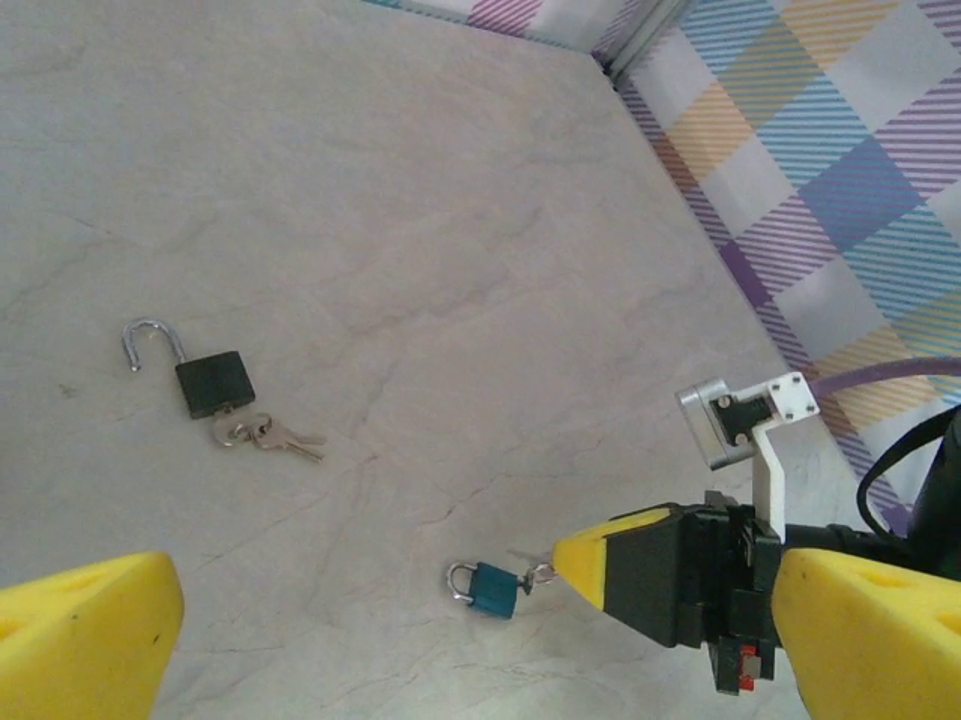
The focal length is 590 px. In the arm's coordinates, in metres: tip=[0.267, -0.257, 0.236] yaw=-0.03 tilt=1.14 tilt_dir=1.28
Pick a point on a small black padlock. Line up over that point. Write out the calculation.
Small black padlock: at (215, 383)
Where the gripper would land: (218, 703)
Gap right in the picture ≈ -0.037 m
Gap up in the picture ≈ 0.138 m
Picture right, in the arm's axes = (cos(yaw), sin(yaw)) = (cos(-0.03), sin(-0.03)) = (1.000, -0.030)
Picture up, in the arm's axes = (-sin(yaw), cos(yaw)) = (0.030, 1.000)
Move = gap right × picture right + gap up × picture up = -0.037 × (1.000, -0.030) + 0.138 × (0.030, 1.000) = (-0.033, 0.139) m
New position = tip + move = (0.267, -0.257) + (-0.033, 0.139) = (0.234, -0.118) m
Length of the move = √((-0.033)² + 0.139²) = 0.143 m
Lined up before moving (within 0.02 m)? 0.143 ≥ 0.02, so no
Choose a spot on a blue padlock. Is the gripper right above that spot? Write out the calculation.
Blue padlock: at (491, 593)
Where the gripper would land: (218, 703)
Gap right in the picture ≈ 0.126 m
Gap up in the picture ≈ 0.057 m
Picture right, in the arm's axes = (cos(yaw), sin(yaw)) = (cos(-0.03), sin(-0.03)) = (1.000, -0.030)
Picture up, in the arm's axes = (-sin(yaw), cos(yaw)) = (0.030, 1.000)
Move = gap right × picture right + gap up × picture up = 0.126 × (1.000, -0.030) + 0.057 × (0.030, 1.000) = (0.128, 0.053) m
New position = tip + move = (0.267, -0.257) + (0.128, 0.053) = (0.395, -0.204) m
Length of the move = √(0.128² + 0.053²) = 0.139 m
Lined up (within 0.02 m)? 0.139 ≥ 0.02, so no
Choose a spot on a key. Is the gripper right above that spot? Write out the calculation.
Key: at (272, 435)
Where the gripper would land: (218, 703)
Gap right in the picture ≈ -0.003 m
Gap up in the picture ≈ 0.122 m
Picture right, in the arm's axes = (cos(yaw), sin(yaw)) = (cos(-0.03), sin(-0.03)) = (1.000, -0.030)
Picture up, in the arm's axes = (-sin(yaw), cos(yaw)) = (0.030, 1.000)
Move = gap right × picture right + gap up × picture up = -0.003 × (1.000, -0.030) + 0.122 × (0.030, 1.000) = (0.001, 0.122) m
New position = tip + move = (0.267, -0.257) + (0.001, 0.122) = (0.268, -0.135) m
Length of the move = √(0.001² + 0.122²) = 0.122 m
Lined up (within 0.02 m)? 0.122 ≥ 0.02, so no
